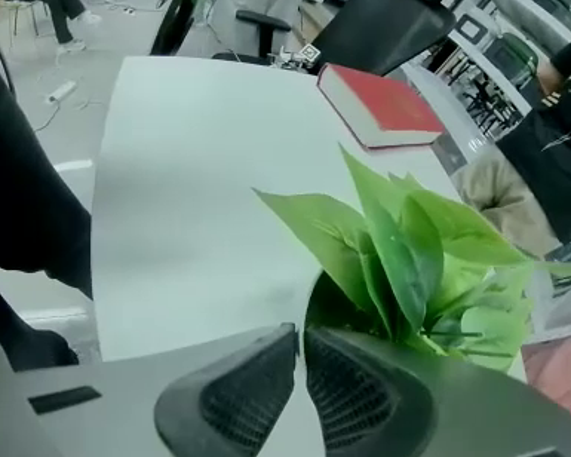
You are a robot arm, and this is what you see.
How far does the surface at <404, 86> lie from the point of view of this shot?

16.8 in.

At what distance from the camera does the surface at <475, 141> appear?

44.3 in.

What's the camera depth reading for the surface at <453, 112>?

46.6 in.

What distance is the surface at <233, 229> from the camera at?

8.5 in.

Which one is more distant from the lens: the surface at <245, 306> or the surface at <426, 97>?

The surface at <426, 97>.

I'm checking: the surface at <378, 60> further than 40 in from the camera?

No.

